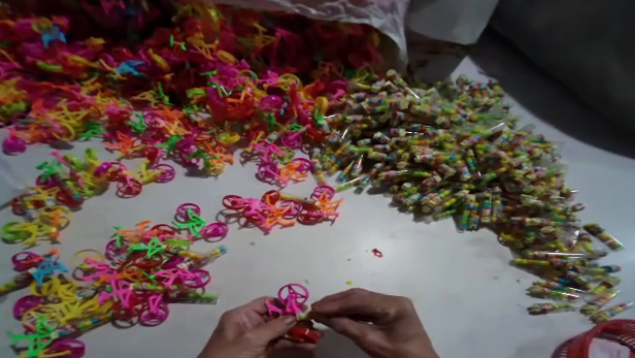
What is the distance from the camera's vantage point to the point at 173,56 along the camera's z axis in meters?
0.553

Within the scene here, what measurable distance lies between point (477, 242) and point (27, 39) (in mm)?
781

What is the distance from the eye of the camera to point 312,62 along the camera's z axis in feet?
1.982

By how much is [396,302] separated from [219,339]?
153mm

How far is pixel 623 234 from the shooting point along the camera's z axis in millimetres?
484

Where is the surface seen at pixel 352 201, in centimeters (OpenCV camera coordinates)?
(4.9, 4.3, 46.4)

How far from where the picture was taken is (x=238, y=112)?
513 millimetres

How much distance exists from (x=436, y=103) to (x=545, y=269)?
332 millimetres

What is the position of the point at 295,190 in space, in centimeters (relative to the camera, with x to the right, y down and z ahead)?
(-3.1, 2.3, 46.6)

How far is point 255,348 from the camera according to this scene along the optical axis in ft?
0.746

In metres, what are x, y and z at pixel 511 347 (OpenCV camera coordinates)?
(0.226, 0.251, 0.325)

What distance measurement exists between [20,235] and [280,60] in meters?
0.486

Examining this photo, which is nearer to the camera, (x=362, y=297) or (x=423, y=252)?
(x=362, y=297)

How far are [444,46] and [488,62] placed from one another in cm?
10.3

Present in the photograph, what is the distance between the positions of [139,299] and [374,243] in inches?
11.28

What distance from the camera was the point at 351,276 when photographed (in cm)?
37.0

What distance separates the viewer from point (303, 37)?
2.019ft

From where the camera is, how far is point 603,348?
32.6 centimetres

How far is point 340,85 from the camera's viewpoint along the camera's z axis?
1.857 feet
